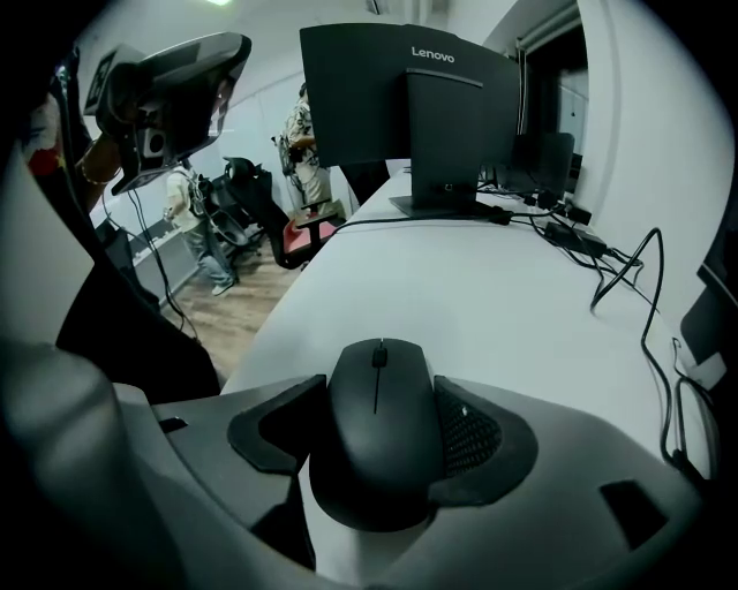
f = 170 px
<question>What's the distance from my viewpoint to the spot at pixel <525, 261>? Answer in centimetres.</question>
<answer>19.6cm.</answer>
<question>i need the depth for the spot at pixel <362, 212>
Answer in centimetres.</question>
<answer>40.0cm.</answer>
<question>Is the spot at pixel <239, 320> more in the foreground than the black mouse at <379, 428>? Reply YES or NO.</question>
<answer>NO.</answer>
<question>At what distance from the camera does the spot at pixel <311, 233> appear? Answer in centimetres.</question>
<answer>92.1cm.</answer>
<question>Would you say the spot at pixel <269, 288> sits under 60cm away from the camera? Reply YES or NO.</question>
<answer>NO.</answer>
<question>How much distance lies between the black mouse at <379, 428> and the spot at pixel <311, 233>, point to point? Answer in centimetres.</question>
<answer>101.3cm.</answer>
